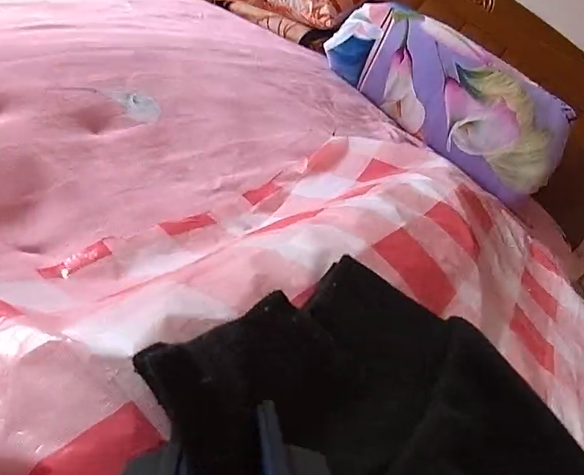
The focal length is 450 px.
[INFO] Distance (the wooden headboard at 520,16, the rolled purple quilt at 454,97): 0.749 metres
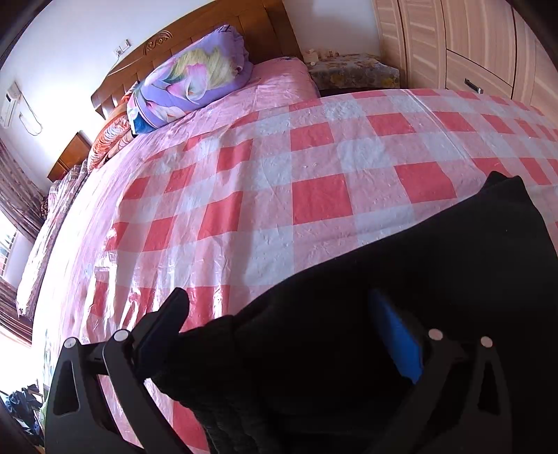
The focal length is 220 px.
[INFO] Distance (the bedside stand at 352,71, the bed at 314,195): 1.183 metres
